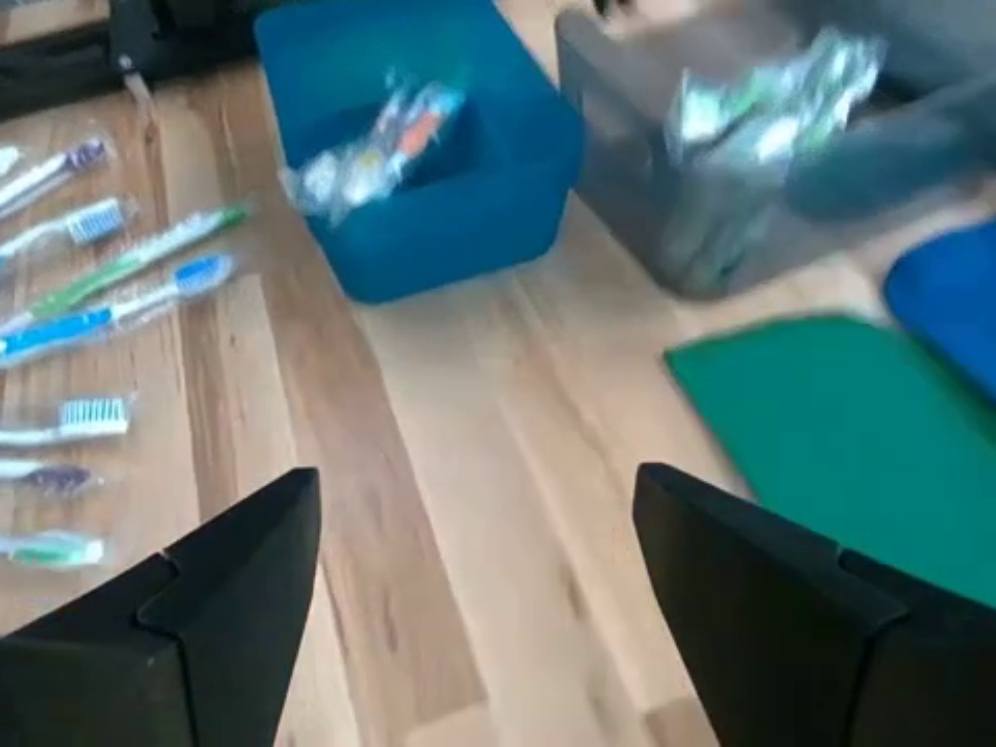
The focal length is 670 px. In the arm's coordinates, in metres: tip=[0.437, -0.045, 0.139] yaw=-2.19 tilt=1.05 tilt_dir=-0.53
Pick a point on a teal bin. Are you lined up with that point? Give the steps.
Teal bin: pixel (465, 220)
Spot straight below the gripper: (527, 697)
Offset right in the picture: about -0.008 m
Offset up in the picture: about 0.181 m
Picture right, in the arm's axes = (cos(yaw), sin(yaw)) = (cos(-2.19), sin(-2.19)) = (-0.580, -0.814)
Picture up, in the arm's axes = (-sin(yaw), cos(yaw)) = (0.814, -0.580)
Move = offset right * picture right + offset up * picture up = -0.008 * (-0.580, -0.814) + 0.181 * (0.814, -0.580) = (0.152, -0.098) m
Goal = tip + move = (0.437, -0.045) + (0.152, -0.098) = (0.589, -0.143) m
Distance to move = sqrt(0.152^2 + (-0.098)^2) = 0.181 m
Lined up (within 0.02 m)? 0.181 >= 0.02, so no
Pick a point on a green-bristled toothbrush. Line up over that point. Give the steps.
Green-bristled toothbrush: pixel (198, 227)
Spot straight below the gripper: (527, 697)
Offset right in the picture: about -0.157 m
Offset up in the picture: about 0.241 m
Picture right, in the arm's axes = (cos(yaw), sin(yaw)) = (cos(-2.19), sin(-2.19)) = (-0.580, -0.814)
Picture up, in the arm's axes = (-sin(yaw), cos(yaw)) = (0.814, -0.580)
Move = offset right * picture right + offset up * picture up = -0.157 * (-0.580, -0.814) + 0.241 * (0.814, -0.580) = (0.287, -0.012) m
Goal = tip + move = (0.437, -0.045) + (0.287, -0.012) = (0.724, -0.057) m
Distance to move = sqrt(0.287^2 + (-0.012)^2) = 0.287 m
Lined up already (within 0.02 m)? 0.287 >= 0.02, so no
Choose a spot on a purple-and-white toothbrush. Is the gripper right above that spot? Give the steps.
Purple-and-white toothbrush: pixel (73, 162)
Spot straight below the gripper: (527, 697)
Offset right in the picture: about -0.250 m
Offset up in the picture: about 0.307 m
Picture right, in the arm's axes = (cos(yaw), sin(yaw)) = (cos(-2.19), sin(-2.19)) = (-0.580, -0.814)
Picture up, in the arm's axes = (-sin(yaw), cos(yaw)) = (0.814, -0.580)
Move = offset right * picture right + offset up * picture up = -0.250 * (-0.580, -0.814) + 0.307 * (0.814, -0.580) = (0.395, 0.025) m
Goal = tip + move = (0.437, -0.045) + (0.395, 0.025) = (0.832, -0.020) m
Distance to move = sqrt(0.395^2 + 0.025^2) = 0.396 m
Lined up (within 0.02 m)? 0.396 >= 0.02, so no
